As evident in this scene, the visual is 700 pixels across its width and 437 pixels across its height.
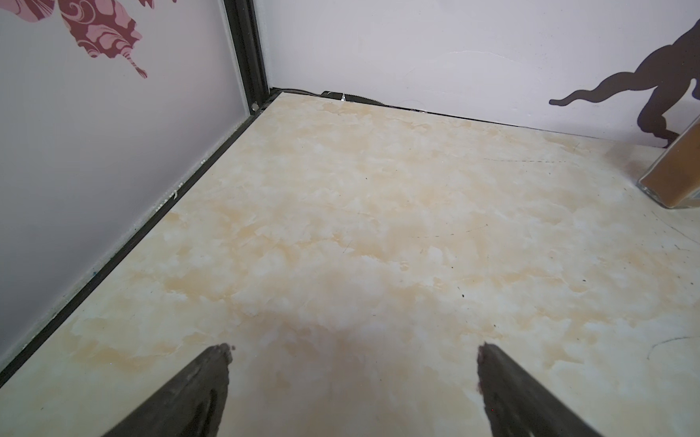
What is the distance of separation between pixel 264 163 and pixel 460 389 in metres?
0.260

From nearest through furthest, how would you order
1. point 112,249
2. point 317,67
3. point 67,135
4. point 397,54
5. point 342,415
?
1. point 342,415
2. point 67,135
3. point 112,249
4. point 397,54
5. point 317,67

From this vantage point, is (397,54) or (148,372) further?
(397,54)

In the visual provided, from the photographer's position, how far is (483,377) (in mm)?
93

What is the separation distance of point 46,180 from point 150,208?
0.092 metres

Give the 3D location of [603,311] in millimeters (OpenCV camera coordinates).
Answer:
(189, 65, 201)

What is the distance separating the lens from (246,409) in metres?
0.150

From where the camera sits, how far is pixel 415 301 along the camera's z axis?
0.647 ft

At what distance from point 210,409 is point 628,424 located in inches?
8.78

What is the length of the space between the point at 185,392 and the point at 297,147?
0.888 feet

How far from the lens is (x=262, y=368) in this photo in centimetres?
16.3

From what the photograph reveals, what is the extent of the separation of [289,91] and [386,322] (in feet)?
1.290

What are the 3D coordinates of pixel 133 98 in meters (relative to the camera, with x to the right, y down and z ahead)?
(-0.218, -0.113, 0.261)

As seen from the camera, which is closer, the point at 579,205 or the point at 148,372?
the point at 148,372

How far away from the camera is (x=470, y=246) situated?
0.233m

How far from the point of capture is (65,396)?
0.488 feet

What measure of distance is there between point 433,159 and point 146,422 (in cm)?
31.3

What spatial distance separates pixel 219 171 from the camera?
0.923 ft

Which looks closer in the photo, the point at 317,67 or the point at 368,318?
the point at 368,318

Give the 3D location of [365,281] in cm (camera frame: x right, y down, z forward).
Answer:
(1.2, 4.5, 20.6)

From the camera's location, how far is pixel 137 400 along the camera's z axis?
5.89 inches

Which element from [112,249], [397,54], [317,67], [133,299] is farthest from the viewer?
[317,67]

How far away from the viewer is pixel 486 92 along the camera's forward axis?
394 mm
